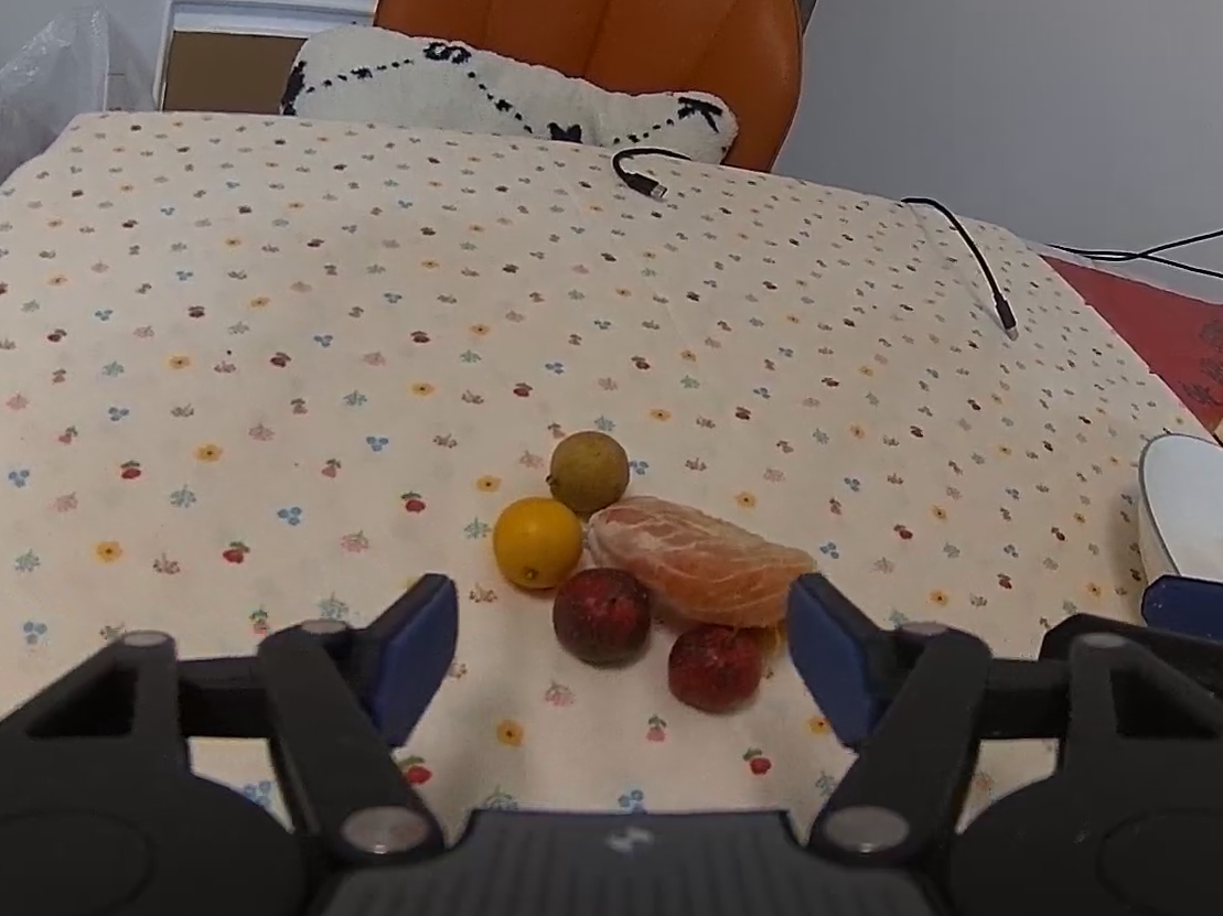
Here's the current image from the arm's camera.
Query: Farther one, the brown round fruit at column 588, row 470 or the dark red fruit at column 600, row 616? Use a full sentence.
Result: In this photo, of the brown round fruit at column 588, row 470 and the dark red fruit at column 600, row 616, the more distant one is the brown round fruit.
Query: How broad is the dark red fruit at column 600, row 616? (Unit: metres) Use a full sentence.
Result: A grasp on the dark red fruit at column 600, row 616 requires a jaw opening of about 0.026m.
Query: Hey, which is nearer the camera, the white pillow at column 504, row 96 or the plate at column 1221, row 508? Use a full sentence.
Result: Comparing how far the white pillow at column 504, row 96 and the plate at column 1221, row 508 are from the camera, the nearer is the plate.
